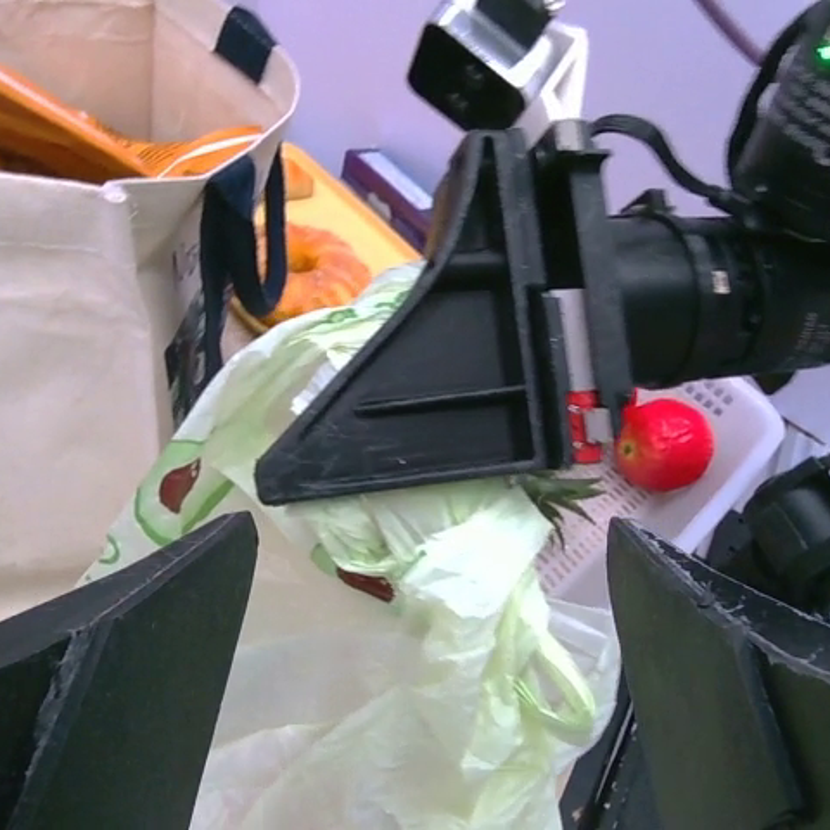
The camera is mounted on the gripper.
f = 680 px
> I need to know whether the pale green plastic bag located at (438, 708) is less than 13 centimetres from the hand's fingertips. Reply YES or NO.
YES.
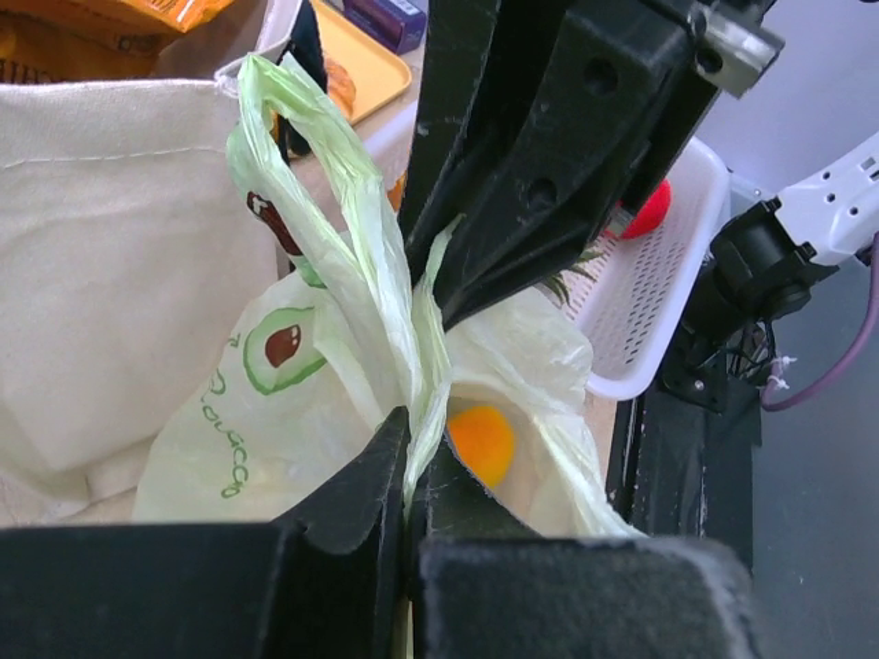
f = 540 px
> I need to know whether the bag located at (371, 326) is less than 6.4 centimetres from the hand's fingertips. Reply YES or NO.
YES.
